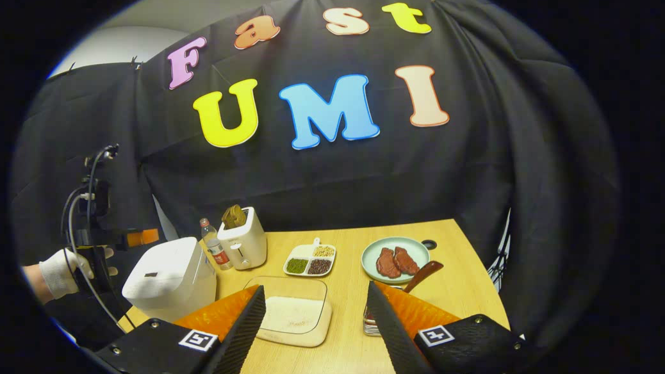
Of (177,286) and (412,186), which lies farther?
(412,186)

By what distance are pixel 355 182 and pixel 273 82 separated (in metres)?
0.575

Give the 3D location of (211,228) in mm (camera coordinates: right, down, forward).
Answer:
(-398, 150, 586)

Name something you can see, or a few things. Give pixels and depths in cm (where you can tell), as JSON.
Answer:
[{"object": "wooden spoon", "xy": [423, 273], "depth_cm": 31.2}, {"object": "rice cooker", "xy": [172, 278], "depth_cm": 32.8}, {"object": "wire chopstick holder", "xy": [369, 324]}, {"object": "toaster", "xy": [242, 239], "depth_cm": 57.1}, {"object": "rice container", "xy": [293, 313], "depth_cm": 40.9}, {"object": "bottle", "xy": [213, 244], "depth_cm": 57.9}]

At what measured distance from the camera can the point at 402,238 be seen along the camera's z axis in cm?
61.4

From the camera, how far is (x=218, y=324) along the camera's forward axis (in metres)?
0.071

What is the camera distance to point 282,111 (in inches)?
29.68

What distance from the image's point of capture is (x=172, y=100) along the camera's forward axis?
726mm

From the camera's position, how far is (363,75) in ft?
2.245

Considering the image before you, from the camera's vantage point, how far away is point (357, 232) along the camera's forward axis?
29.51 inches

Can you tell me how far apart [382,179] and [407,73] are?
50.5 cm

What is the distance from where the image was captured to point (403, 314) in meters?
0.088

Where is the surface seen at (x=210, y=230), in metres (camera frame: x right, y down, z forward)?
(-0.401, 0.159, 0.580)

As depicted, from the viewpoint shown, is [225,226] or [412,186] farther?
[412,186]

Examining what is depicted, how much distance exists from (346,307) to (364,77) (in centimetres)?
85.9

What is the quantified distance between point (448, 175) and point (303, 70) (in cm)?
74.8

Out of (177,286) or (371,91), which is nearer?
(177,286)

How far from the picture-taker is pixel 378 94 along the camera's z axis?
2.307 feet
